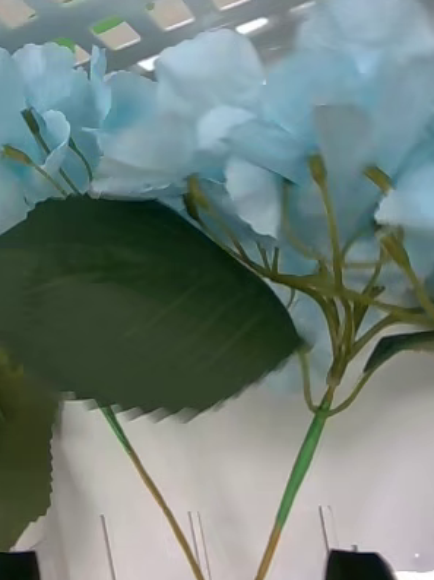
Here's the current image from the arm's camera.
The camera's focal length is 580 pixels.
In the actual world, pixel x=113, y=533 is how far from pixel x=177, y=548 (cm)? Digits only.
3.4
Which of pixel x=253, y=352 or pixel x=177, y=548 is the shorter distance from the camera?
pixel x=253, y=352
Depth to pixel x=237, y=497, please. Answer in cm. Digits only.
25.8
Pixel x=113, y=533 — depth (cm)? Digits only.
27.8
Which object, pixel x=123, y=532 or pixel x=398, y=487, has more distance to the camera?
pixel x=123, y=532
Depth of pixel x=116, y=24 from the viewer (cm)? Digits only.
22.9
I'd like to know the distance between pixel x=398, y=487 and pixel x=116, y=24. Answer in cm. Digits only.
22.0
